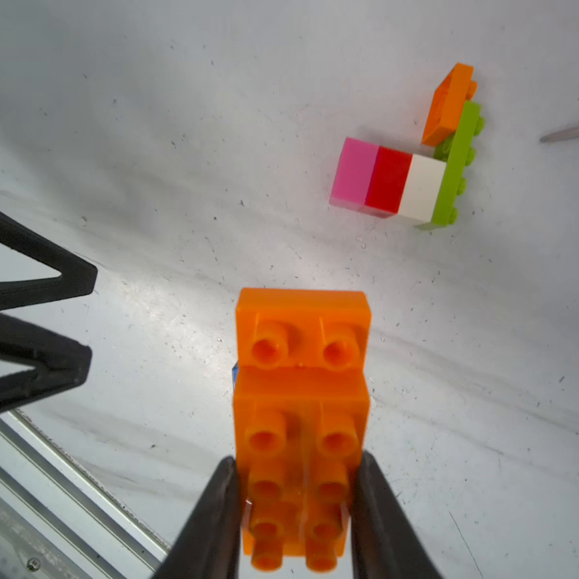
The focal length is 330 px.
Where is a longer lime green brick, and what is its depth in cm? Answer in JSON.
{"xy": [457, 160], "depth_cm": 18.1}
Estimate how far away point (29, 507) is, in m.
0.249
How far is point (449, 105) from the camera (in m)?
0.180
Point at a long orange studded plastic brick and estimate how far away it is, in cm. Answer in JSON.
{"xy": [299, 402], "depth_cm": 7.5}
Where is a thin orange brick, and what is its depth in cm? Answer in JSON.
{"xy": [448, 105], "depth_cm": 18.0}
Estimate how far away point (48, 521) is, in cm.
24.9
